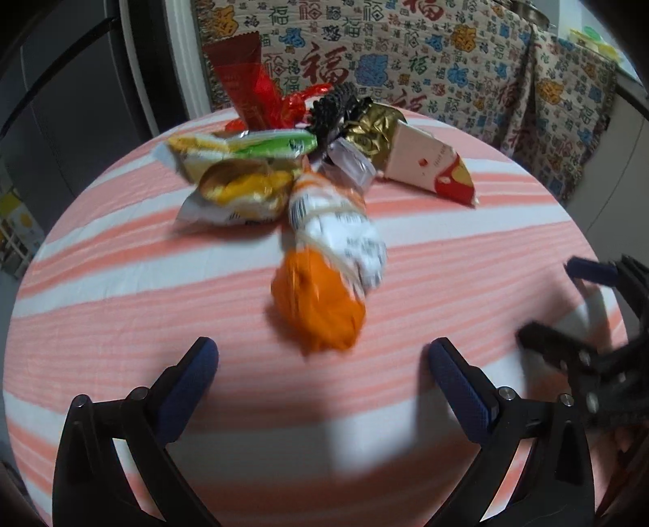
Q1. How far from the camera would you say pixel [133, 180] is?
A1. That's 21 cm.

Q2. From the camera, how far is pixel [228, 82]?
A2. Depth: 10 cm.

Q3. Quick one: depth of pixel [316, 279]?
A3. Maybe 9 cm.

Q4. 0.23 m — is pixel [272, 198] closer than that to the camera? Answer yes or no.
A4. yes

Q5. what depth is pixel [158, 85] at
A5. It's roughly 37 cm from the lens.

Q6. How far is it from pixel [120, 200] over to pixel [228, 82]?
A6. Somewhere around 18 cm.

